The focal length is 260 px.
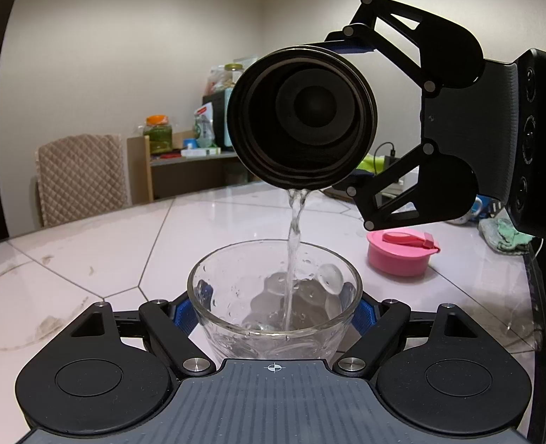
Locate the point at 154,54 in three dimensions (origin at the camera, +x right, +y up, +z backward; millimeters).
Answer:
(-602, 849, -1055)

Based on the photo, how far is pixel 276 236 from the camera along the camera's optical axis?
1.264 ft

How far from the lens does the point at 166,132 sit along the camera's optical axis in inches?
43.71

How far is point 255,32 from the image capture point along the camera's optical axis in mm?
1369

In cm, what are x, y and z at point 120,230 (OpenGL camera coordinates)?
(-26.3, -1.4, -40.3)

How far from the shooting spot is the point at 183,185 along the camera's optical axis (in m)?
1.325

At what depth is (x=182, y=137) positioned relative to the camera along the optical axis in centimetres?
129.1

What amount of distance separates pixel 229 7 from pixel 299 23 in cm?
44.8

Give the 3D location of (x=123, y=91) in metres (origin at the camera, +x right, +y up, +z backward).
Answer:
(-0.723, 0.630, -1.020)

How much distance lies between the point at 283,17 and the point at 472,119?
64.48 inches

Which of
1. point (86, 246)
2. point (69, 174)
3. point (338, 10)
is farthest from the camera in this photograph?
point (338, 10)

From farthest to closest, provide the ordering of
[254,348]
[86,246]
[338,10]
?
[338,10] > [86,246] > [254,348]

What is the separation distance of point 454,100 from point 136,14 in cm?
149.1

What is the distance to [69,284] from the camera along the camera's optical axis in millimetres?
238

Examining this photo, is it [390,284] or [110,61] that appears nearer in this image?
[390,284]

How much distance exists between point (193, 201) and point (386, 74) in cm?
98.1

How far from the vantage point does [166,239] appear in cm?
36.9

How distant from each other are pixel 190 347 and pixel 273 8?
72.34 inches

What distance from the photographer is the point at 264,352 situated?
89mm

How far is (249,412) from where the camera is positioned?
1.92 inches

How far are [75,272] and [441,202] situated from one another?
0.382 meters

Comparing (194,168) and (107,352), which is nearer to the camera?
(107,352)

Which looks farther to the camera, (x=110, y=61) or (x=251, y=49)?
(x=251, y=49)
